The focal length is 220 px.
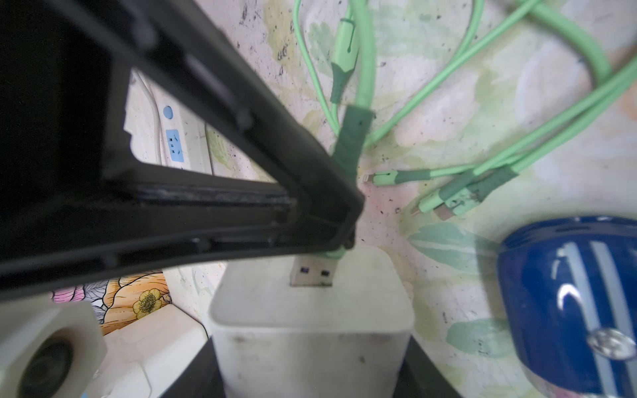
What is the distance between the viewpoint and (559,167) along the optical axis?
3.65 inches

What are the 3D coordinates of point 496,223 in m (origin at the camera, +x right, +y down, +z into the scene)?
(0.092, 0.014, 0.111)

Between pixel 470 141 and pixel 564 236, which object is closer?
pixel 564 236

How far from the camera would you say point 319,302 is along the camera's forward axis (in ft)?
0.213

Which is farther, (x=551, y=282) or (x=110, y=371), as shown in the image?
(x=110, y=371)

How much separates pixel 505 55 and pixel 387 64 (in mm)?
51

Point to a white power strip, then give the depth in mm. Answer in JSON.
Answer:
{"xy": [174, 145], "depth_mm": 256}

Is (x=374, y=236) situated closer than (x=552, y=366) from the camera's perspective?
No

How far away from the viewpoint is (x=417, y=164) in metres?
0.126

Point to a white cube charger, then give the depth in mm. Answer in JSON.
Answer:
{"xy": [309, 320], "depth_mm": 62}

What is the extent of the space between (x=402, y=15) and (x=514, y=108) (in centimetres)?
6.7

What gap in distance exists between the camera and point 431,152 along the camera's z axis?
4.74 inches

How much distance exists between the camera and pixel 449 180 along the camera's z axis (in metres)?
0.118

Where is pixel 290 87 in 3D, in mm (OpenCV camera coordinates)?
(-16, -74, 167)

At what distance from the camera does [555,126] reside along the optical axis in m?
0.087

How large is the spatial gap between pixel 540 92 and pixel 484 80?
0.067 ft

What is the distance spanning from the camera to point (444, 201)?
0.119 meters

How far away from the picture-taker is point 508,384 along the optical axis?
0.125 m

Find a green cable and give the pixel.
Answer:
[435,84]

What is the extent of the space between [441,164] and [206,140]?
24.4 cm

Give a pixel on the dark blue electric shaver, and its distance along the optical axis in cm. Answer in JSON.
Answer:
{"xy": [568, 302], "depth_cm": 7.8}
